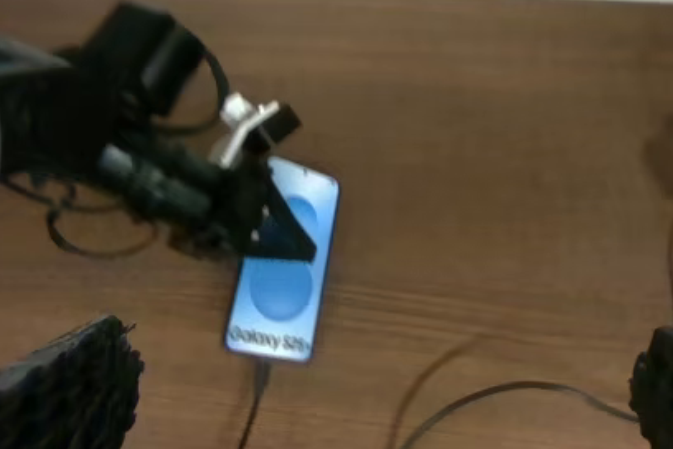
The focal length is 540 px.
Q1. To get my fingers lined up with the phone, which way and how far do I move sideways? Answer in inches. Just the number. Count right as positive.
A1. -3.8

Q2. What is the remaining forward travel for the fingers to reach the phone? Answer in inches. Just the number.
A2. 10.3

